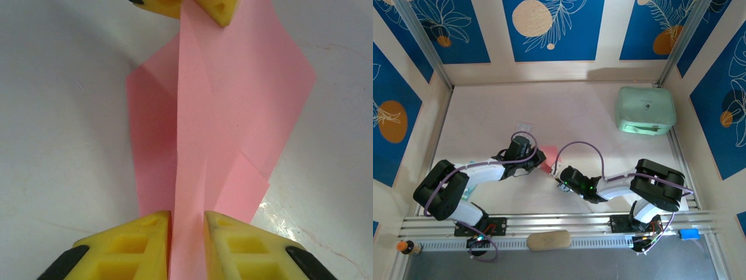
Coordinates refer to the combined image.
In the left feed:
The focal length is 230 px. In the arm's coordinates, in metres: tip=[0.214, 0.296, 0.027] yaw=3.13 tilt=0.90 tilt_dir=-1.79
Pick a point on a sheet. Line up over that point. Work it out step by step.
Sheet: pixel (233, 105)
Going straight down, the gripper lands at: (185, 222)
Error right in the image ≈ 0.030 m
Error up in the image ≈ 0.067 m
Image right, in the arm's axes = (cos(yaw), sin(yaw)) = (cos(3.13), sin(3.13)) = (-1.000, 0.012)
Image up, in the arm's axes = (-sin(yaw), cos(yaw)) = (-0.012, -1.000)
Move = error right * image right + error up * image up = 0.030 * (-1.000, 0.012) + 0.067 * (-0.012, -1.000) = (-0.031, -0.067) m
Goal = tip + move = (0.214, 0.296) + (-0.031, -0.067) = (0.183, 0.229) m
Distance to move = sqrt((-0.031)^2 + (-0.067)^2) = 0.074 m
Lined up already (within 0.02 m)? 0.074 >= 0.02, so no
